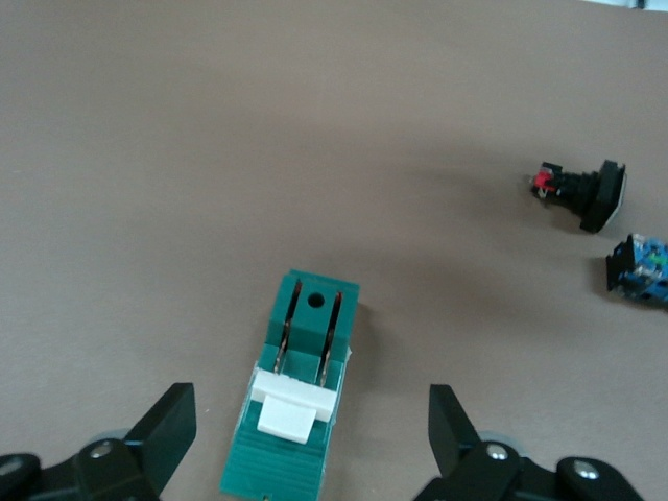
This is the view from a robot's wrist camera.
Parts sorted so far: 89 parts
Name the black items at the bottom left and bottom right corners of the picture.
gripper fingers

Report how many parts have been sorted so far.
89 parts

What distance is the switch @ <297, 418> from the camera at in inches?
Approximately 6.8 in.

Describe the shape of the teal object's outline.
a long rectangle

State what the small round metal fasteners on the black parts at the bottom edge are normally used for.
holding parts together

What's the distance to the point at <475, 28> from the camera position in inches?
Its depth is about 18.9 in.

